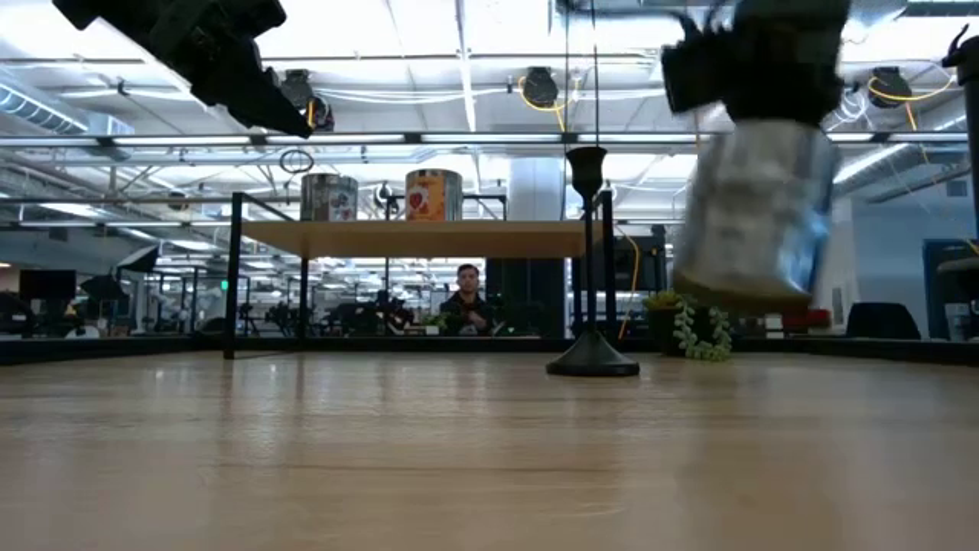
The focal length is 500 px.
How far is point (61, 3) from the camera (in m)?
0.401
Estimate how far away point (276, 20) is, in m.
0.463
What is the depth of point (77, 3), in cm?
41.2
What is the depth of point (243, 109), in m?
0.415
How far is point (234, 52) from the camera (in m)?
0.395
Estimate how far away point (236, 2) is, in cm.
41.6
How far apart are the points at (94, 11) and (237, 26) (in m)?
0.113
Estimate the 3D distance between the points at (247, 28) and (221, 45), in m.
0.065
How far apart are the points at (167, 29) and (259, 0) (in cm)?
10.0
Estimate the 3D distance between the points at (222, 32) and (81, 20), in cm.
14.2
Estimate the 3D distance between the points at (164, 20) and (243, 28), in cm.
10.9
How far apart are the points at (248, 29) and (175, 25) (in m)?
0.115
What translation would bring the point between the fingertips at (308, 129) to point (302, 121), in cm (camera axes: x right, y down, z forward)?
0.1, -0.2, -1.6
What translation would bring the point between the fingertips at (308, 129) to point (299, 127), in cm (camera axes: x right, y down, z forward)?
-0.2, 0.3, -1.6
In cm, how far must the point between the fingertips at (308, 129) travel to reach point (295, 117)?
2.0
